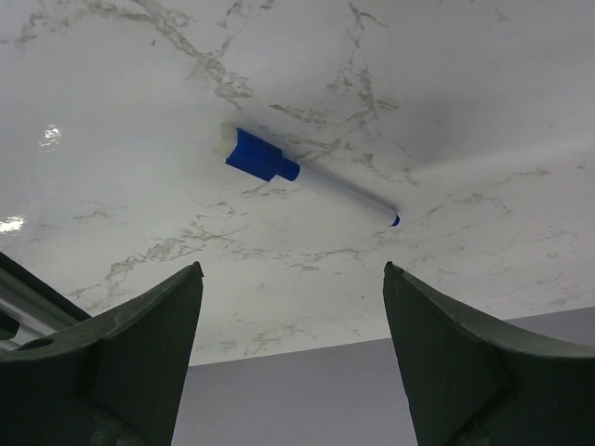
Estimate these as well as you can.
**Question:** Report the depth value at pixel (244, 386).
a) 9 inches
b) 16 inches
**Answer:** b

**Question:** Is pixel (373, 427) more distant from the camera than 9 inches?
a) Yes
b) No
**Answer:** a

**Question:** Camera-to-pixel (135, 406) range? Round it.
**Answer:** 3 inches

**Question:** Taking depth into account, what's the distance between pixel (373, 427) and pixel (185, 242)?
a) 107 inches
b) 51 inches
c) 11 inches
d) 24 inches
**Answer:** c

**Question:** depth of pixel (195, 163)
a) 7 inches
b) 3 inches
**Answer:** a

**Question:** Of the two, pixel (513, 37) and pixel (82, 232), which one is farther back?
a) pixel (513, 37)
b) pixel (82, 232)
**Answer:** b

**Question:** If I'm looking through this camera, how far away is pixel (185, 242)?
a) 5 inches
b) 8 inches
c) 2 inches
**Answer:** b

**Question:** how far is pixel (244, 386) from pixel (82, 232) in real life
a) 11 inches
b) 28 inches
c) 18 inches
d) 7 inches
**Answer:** a

